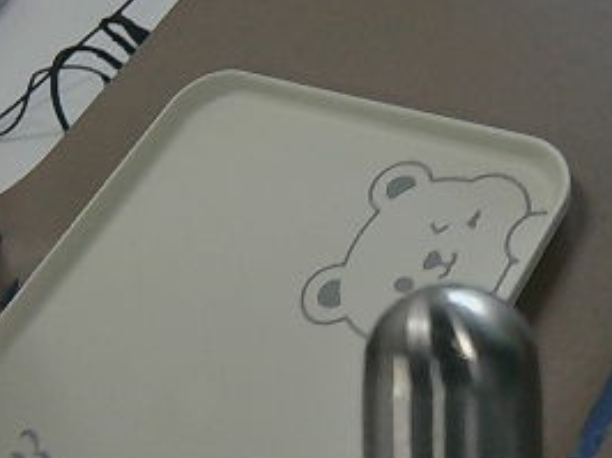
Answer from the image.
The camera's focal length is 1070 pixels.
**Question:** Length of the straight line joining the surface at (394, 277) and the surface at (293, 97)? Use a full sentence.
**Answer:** The Euclidean distance from the surface at (394, 277) to the surface at (293, 97) measures 17.0 centimetres.

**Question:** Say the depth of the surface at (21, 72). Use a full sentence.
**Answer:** The distance from the camera to the surface at (21, 72) is 99.3 centimetres.

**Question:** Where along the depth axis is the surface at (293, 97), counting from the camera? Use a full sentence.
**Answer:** From where the picture was taken, the surface at (293, 97) is about 66.0 centimetres away.

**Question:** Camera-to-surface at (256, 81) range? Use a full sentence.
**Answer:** The surface at (256, 81) has a depth from the camera of 67.7 centimetres.

